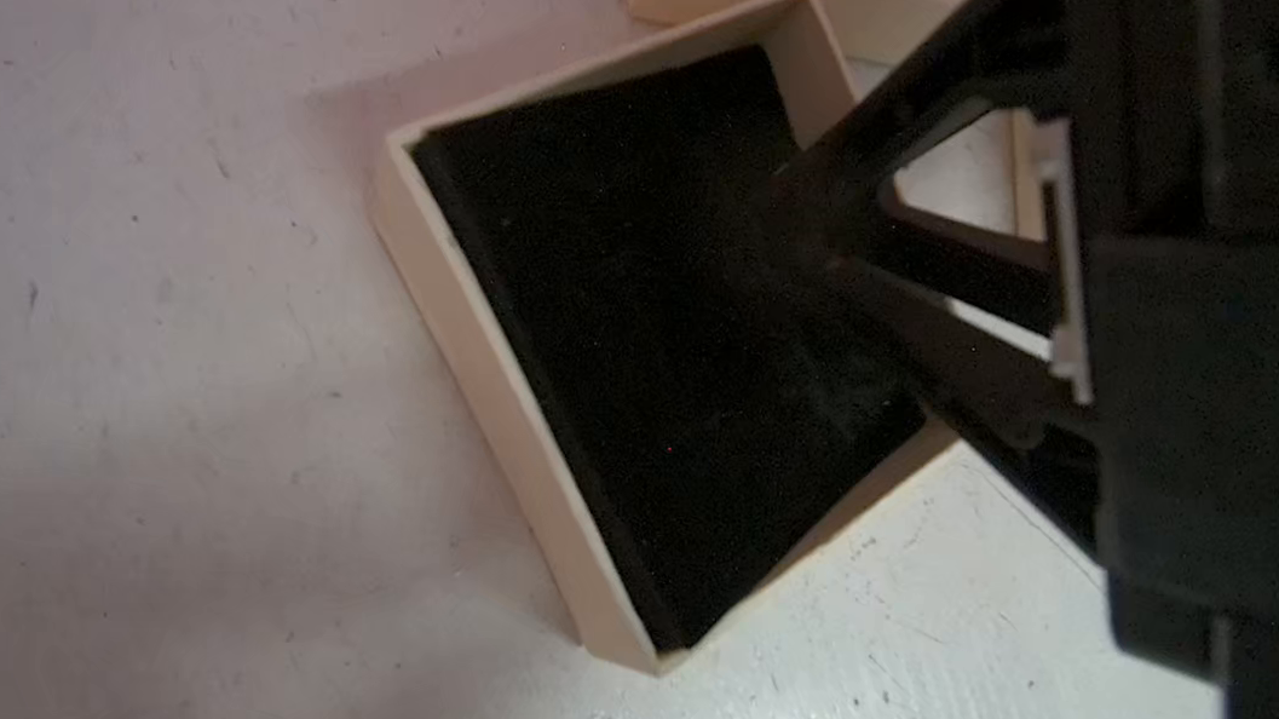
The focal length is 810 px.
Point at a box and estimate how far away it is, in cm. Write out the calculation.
Position in the image: (556, 203)
Opposite edges: (580, 65), (772, 581)
Size in the image = sqrt((772 - 580)^2 + (581 - 65)^2) = 551 px
True size ≈ 8.7 cm
Depth = focal length * true size / size in the image = 810 * 8.7 / 551 = 12.8 cm
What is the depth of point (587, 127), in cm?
13.7
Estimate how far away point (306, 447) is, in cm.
13.6
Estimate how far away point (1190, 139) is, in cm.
7.1
